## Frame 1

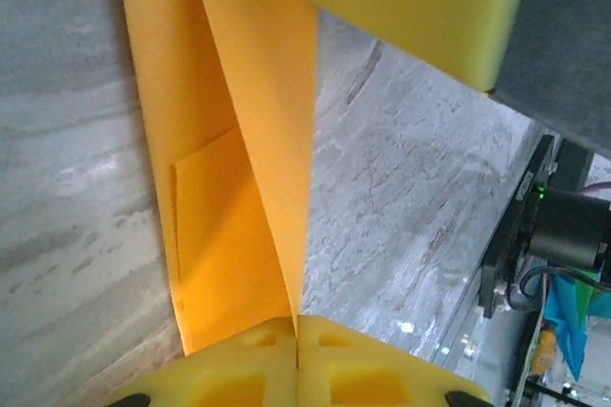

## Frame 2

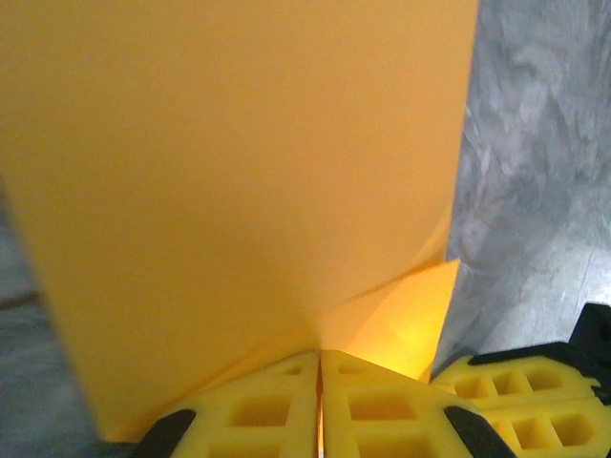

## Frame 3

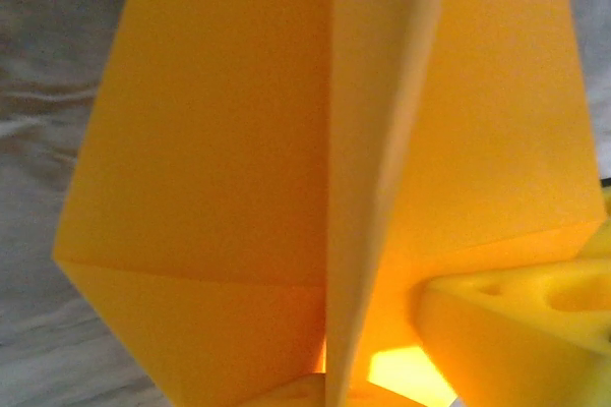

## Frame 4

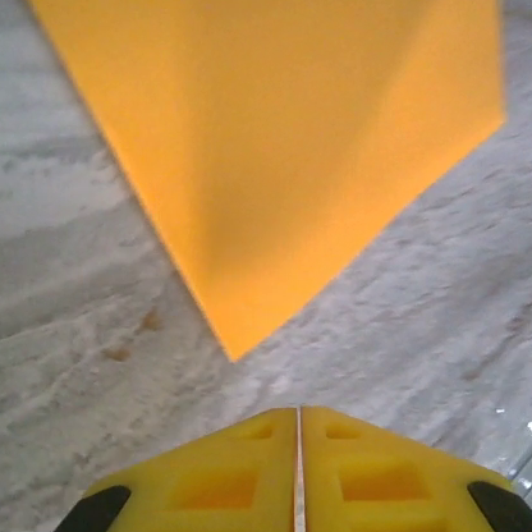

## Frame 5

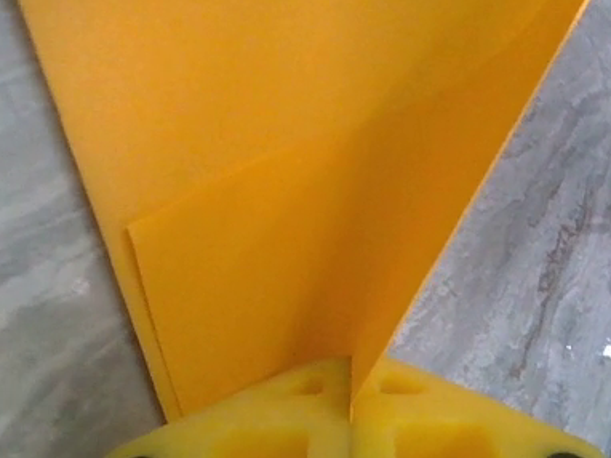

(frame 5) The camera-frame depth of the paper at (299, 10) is 0.10 meters.
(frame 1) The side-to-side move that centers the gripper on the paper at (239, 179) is 0.01 meters left.
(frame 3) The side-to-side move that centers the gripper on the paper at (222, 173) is 0.02 meters left.
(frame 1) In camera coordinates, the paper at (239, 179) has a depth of 0.09 meters.
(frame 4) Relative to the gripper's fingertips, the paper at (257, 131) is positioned 0.01 meters left, 0.05 meters up and 0.02 meters forward.
